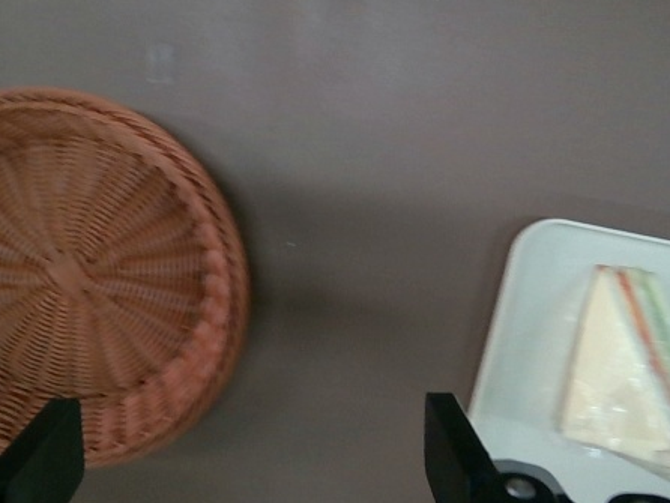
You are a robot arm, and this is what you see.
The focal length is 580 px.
the way round located at (56,274) forward offset from the jaw tips along the approach axis - 30.6 cm
left or right from the jaws to the way round located at (56,274) - Left
